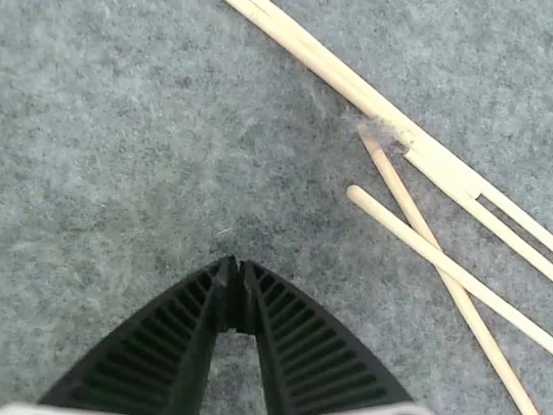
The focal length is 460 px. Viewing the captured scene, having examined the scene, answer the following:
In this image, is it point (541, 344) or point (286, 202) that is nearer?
point (286, 202)

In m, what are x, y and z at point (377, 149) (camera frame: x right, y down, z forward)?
(0.041, -0.024, 0.186)

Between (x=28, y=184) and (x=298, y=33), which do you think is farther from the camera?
(x=298, y=33)

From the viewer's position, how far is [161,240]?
15.1cm

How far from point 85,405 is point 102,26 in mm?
127

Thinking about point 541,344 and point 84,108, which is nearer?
point 84,108

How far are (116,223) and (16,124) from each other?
4.3cm

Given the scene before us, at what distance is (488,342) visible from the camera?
18.8cm

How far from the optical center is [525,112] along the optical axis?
223 millimetres

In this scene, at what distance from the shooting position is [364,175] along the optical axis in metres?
0.183

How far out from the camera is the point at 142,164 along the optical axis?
0.153m

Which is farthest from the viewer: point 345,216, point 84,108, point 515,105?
point 515,105

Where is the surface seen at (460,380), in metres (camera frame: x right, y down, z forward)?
(0.071, 0.067, 0.183)

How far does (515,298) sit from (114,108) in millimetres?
178

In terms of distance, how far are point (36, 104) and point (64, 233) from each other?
42mm

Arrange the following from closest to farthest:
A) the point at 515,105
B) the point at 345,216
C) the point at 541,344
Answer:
the point at 345,216
the point at 541,344
the point at 515,105

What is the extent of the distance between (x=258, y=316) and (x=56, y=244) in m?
0.068

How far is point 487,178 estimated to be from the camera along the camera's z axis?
0.207 meters

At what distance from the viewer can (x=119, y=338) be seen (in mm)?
94

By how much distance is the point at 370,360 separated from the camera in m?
0.093

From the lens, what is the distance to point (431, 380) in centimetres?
17.8

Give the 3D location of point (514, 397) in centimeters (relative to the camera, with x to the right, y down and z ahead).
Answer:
(9.5, 7.6, 18.9)
